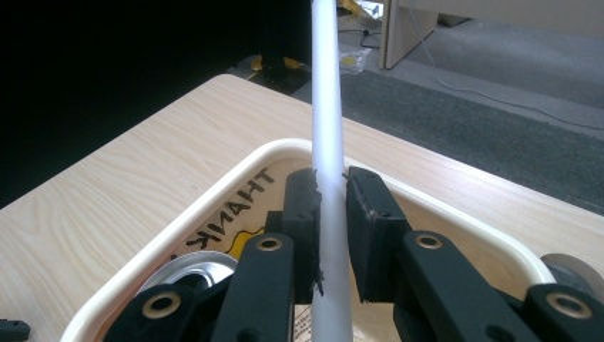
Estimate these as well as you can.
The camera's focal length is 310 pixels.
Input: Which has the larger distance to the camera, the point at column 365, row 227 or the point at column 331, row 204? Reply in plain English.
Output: The point at column 331, row 204 is farther.
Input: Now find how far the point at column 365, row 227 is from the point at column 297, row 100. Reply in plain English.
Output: Approximately 408 millimetres.
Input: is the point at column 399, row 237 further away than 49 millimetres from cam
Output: Yes
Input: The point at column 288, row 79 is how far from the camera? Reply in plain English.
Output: Approximately 1602 millimetres.
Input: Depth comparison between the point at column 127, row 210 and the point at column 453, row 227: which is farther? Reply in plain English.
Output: It's the point at column 127, row 210.
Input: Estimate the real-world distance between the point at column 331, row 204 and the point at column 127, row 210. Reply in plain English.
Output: Somewhere around 341 millimetres.
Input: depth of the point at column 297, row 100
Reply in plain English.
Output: Roughly 467 millimetres from the viewpoint.
